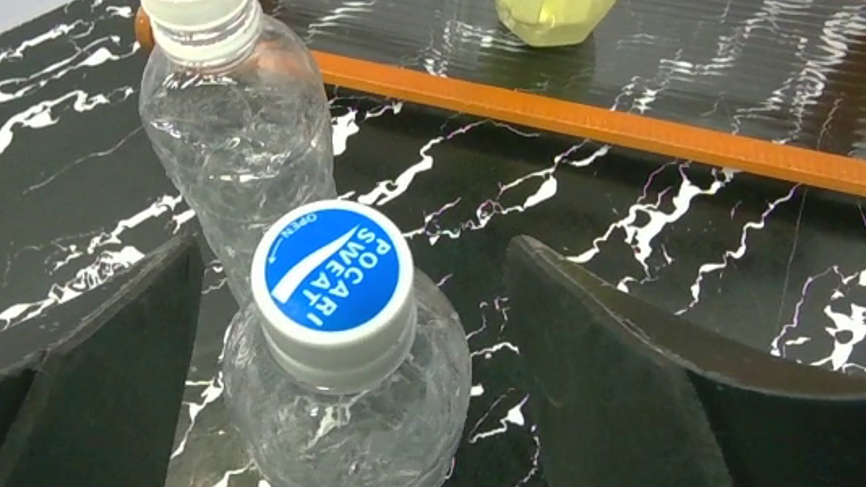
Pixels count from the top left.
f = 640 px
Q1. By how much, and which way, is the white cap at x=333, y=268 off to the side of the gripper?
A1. left by 2mm

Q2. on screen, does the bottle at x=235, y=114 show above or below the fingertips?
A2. above

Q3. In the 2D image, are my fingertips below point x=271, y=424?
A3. no

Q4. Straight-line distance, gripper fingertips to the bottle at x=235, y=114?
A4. 69mm

